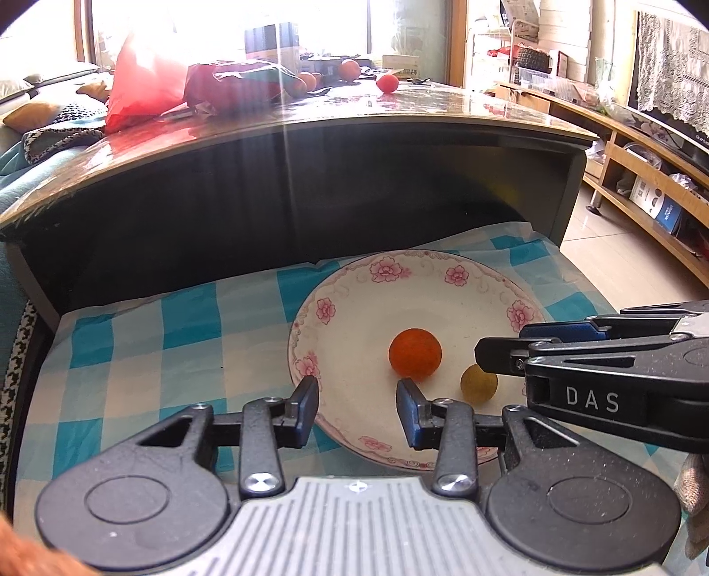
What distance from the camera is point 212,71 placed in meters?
0.21

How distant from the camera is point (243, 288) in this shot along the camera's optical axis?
0.904 feet

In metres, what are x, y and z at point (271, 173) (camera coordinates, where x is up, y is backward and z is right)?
(0.101, -0.230, -0.065)

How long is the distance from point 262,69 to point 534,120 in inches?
10.64

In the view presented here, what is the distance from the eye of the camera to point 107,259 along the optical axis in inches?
9.19

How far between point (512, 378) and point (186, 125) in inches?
14.05

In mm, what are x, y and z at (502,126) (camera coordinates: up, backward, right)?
(161, -242, 130)

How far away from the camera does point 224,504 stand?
0.05 m

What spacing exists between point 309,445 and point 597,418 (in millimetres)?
167

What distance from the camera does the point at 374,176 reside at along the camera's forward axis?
0.26 meters

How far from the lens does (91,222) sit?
0.20 metres

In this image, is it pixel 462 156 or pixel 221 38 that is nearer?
pixel 462 156

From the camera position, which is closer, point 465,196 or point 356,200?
point 356,200

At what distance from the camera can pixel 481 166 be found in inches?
11.01

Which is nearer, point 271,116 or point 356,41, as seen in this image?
point 271,116

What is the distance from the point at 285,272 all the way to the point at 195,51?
0.42 meters

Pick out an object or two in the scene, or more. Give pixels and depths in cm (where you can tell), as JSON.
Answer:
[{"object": "orange fruit", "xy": [414, 353], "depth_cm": 20.5}, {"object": "smaller yellow-brown fruit", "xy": [477, 386], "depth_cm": 19.4}, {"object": "dark glass-topped table", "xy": [399, 120]}]

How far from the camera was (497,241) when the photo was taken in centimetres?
32.5
